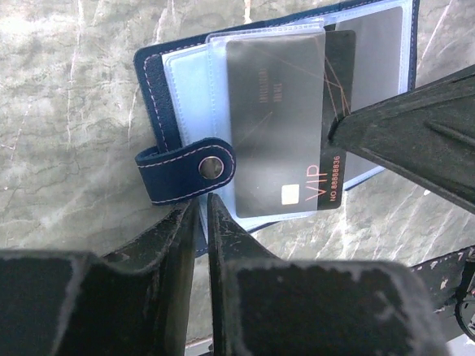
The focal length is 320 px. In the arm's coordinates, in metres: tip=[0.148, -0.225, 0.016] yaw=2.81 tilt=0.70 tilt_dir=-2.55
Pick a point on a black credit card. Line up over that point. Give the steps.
Black credit card: at (333, 161)
Spot straight below the gripper: (215, 202)
Error right in the picture ≈ 0.055 m
Error up in the picture ≈ 0.016 m
Picture right, in the arm's axes = (cos(yaw), sin(yaw)) = (cos(2.81), sin(2.81)) = (-0.946, 0.326)
Picture up, in the arm's axes = (-sin(yaw), cos(yaw)) = (-0.326, -0.946)
Move = error right × picture right + error up × picture up = 0.055 × (-0.946, 0.326) + 0.016 × (-0.326, -0.946) = (-0.057, 0.003) m
New position = tip + move = (0.148, -0.225) + (-0.057, 0.003) = (0.091, -0.222) m
Length of the move = √((-0.057)² + 0.003²) = 0.057 m
Lined up to begin with (within 0.02 m)? 0.057 ≥ 0.02, so no
